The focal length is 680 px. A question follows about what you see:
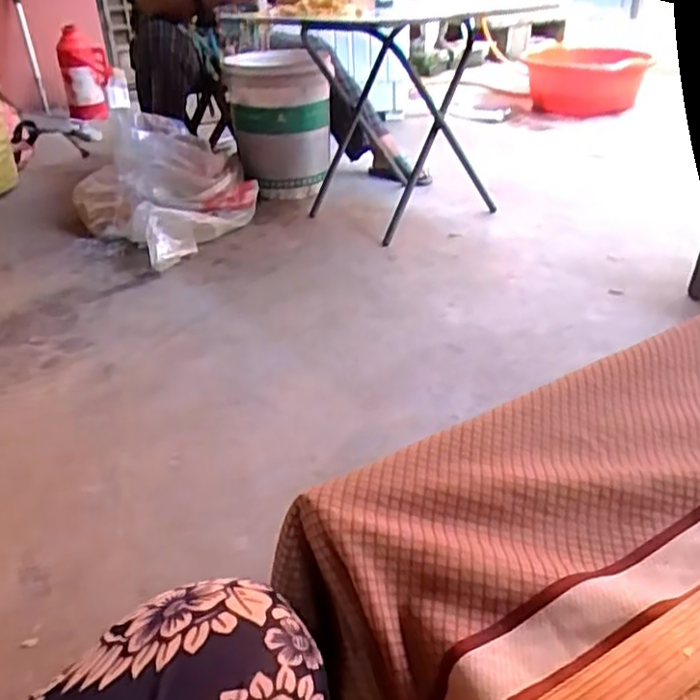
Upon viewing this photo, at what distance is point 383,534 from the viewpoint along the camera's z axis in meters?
0.324

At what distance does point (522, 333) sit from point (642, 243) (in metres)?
0.539

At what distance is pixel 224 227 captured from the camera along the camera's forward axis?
1.688 metres

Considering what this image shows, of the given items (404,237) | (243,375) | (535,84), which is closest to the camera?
(243,375)

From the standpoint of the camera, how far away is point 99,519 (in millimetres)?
879

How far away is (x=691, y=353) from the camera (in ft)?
1.486

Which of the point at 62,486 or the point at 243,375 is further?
the point at 243,375

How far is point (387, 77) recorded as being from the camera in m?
2.438

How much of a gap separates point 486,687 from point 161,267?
1398mm

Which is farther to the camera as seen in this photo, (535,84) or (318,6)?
(535,84)

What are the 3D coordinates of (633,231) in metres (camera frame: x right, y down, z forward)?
(0.683, -0.284, 1.645)

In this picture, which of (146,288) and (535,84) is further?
(535,84)

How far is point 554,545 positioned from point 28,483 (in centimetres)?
81.4

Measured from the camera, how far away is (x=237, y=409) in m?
1.071

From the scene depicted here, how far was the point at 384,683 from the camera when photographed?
311mm

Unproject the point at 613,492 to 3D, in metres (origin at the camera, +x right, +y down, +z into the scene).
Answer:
(0.136, 0.073, 0.354)

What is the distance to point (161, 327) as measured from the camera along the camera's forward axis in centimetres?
135.7

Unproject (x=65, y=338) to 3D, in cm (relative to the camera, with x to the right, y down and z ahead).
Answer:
(-55.8, -2.2, 133.3)

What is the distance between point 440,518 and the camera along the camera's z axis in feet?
1.119

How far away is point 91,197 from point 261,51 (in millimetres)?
600

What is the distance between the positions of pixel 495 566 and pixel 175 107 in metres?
1.853

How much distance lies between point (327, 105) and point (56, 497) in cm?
129.3

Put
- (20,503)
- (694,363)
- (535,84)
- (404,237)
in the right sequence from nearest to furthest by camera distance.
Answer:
(694,363) → (20,503) → (404,237) → (535,84)
